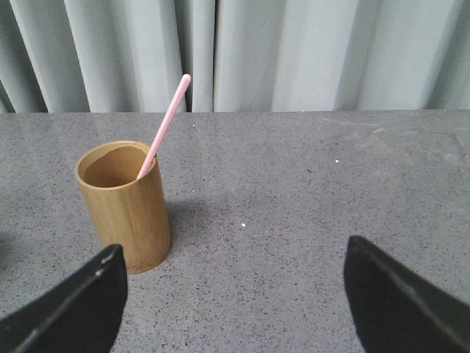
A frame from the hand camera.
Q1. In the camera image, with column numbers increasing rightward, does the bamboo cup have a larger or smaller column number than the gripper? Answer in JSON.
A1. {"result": "smaller"}

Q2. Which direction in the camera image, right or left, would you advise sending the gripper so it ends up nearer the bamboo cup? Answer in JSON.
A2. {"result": "left"}

